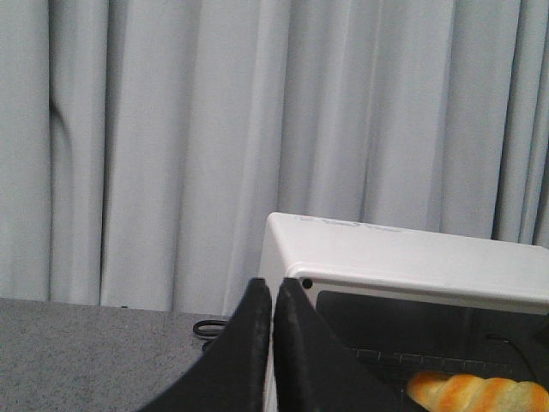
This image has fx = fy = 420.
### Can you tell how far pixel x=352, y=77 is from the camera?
66.0 cm

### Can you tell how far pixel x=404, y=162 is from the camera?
67.5 cm

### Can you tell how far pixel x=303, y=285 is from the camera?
31.6 cm

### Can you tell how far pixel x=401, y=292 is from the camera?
32.0 cm

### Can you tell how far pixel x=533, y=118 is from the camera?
68.3 cm

